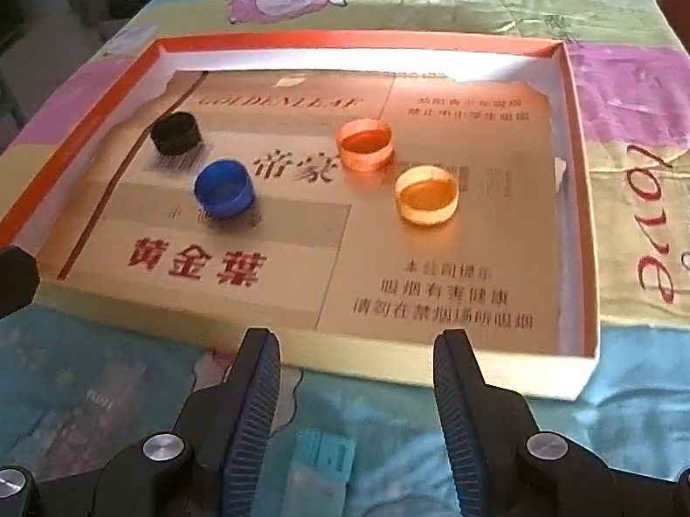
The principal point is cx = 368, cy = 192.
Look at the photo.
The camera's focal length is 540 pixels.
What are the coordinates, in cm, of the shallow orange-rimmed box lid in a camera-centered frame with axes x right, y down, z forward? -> 9.9, 0.6, 23.1
